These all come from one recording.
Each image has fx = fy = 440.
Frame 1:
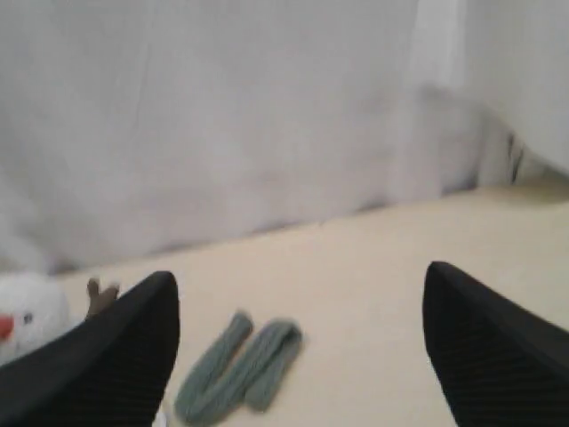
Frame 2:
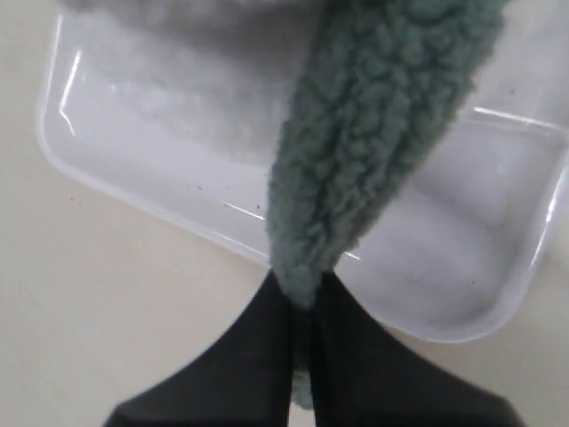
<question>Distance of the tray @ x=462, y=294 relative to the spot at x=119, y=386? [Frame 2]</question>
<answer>19.9cm</answer>
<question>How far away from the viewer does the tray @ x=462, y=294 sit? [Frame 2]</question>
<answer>18.0cm</answer>
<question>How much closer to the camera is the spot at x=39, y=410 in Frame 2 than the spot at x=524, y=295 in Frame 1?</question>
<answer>31.2cm</answer>
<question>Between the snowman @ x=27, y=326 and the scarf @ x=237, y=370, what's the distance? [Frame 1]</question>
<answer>23.2cm</answer>
